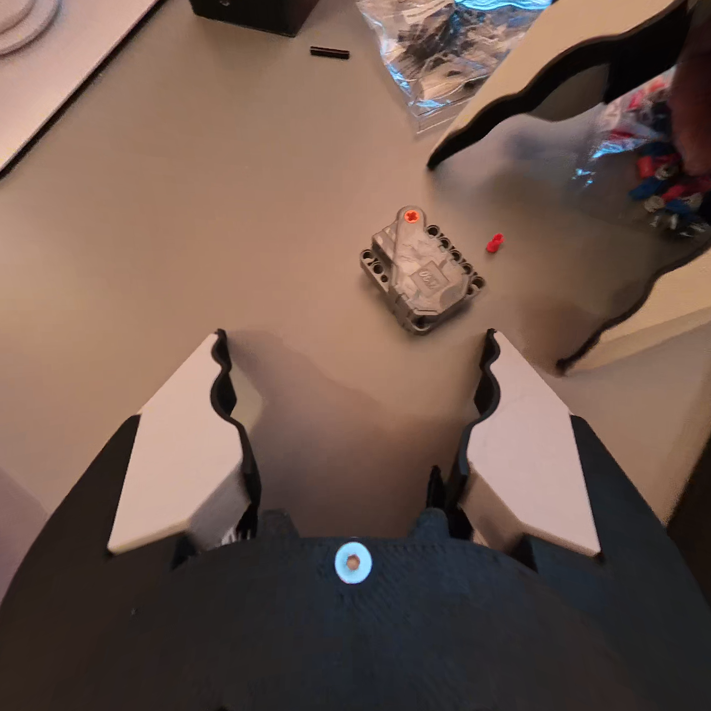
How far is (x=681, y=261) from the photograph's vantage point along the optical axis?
10.2 centimetres

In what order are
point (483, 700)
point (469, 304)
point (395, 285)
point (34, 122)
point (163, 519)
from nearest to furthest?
point (483, 700) < point (163, 519) < point (395, 285) < point (469, 304) < point (34, 122)

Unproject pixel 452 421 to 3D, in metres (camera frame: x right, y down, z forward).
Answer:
(0.045, 0.030, 0.139)

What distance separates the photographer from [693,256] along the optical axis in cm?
9.9

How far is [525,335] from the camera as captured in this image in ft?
0.478

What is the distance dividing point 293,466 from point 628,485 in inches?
4.58

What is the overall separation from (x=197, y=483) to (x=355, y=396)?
85mm

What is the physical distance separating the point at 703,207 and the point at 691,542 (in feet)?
0.517

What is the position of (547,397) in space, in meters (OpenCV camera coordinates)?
(0.056, 0.012, 0.088)

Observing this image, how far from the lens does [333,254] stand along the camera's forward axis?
15.7 centimetres

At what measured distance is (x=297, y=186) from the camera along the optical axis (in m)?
0.165

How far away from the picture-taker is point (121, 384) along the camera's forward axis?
14.7 cm

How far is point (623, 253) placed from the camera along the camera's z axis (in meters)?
0.152

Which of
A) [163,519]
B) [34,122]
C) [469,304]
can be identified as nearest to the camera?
[163,519]

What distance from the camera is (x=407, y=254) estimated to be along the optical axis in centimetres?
13.0

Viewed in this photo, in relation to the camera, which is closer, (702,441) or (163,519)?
(163,519)

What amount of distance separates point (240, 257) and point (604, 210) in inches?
7.61

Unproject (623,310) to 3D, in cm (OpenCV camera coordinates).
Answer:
(13.1, -2.2, 14.6)

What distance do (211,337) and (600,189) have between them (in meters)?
0.208

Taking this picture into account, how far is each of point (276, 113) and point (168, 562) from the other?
0.711ft

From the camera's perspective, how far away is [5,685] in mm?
40
